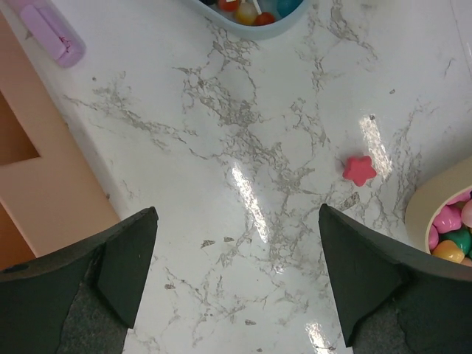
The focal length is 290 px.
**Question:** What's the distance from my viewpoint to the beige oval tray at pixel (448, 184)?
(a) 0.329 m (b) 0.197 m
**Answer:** (b)

